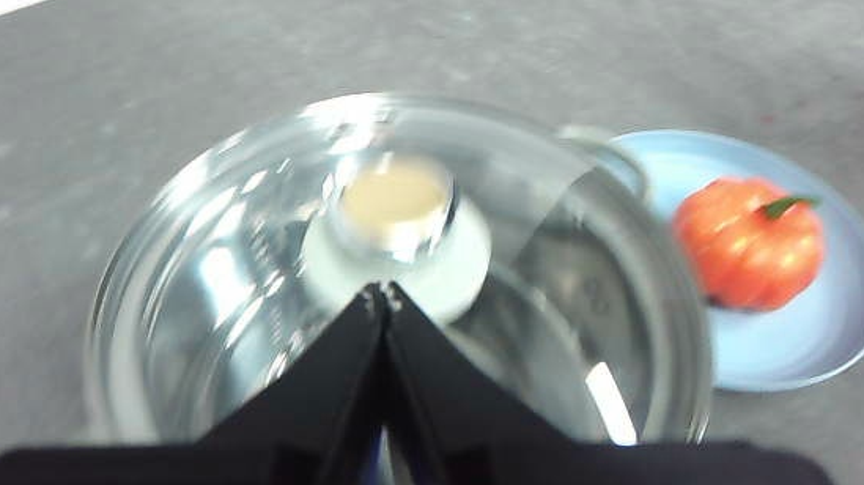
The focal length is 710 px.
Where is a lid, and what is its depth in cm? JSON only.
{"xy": [230, 287], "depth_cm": 34.7}
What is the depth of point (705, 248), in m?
0.41
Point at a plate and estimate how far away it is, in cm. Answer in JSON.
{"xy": [811, 342], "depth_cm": 41.4}
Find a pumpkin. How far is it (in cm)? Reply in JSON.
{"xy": [748, 244], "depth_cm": 40.1}
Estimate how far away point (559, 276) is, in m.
0.34
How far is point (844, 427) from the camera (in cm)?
38.5
